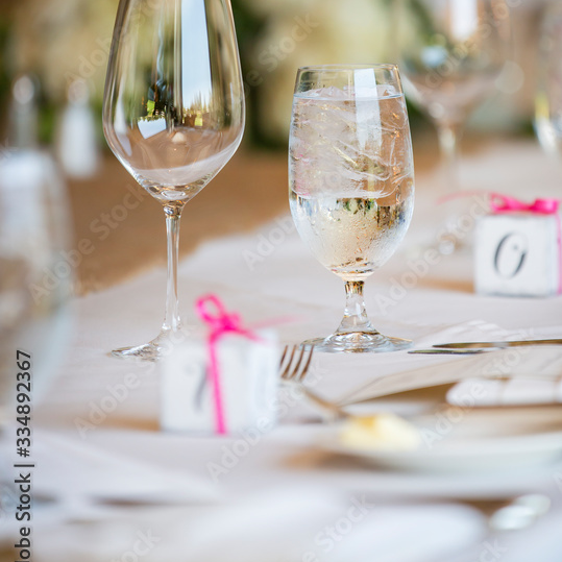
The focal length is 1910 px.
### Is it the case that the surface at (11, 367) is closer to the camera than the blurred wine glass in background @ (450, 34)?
yes

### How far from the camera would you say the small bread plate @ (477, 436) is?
96.2 centimeters

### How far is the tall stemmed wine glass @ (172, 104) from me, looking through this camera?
115.4 centimeters

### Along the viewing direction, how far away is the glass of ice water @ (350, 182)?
112.5 centimeters

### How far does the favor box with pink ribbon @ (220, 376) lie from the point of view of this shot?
99.2 centimeters

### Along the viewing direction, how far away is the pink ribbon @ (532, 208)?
133.5 centimeters

